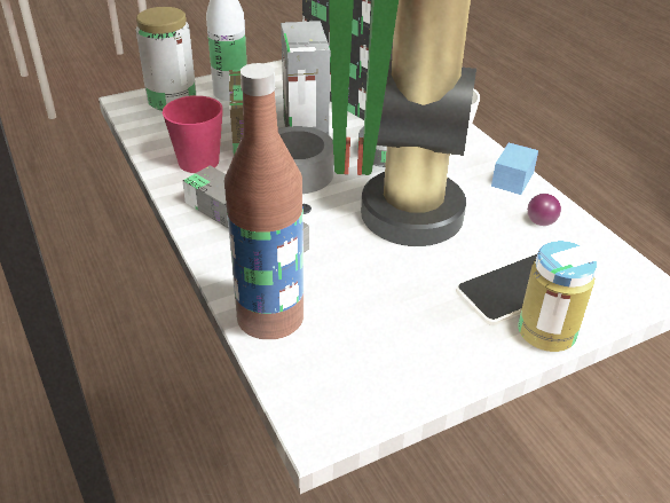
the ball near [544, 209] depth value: 36.7 inches
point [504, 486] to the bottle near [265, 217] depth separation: 30.2 inches
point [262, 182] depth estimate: 26.5 inches
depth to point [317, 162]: 38.8 inches
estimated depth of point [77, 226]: 81.3 inches
